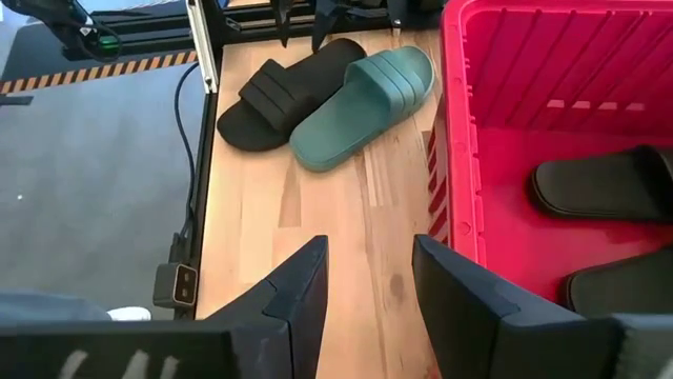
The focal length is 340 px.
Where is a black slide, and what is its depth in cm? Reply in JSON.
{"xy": [284, 93], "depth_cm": 50.2}
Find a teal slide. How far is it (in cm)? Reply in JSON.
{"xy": [389, 79], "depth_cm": 47.4}
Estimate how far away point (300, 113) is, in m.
0.496
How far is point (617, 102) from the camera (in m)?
0.424
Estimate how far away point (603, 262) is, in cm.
41.7
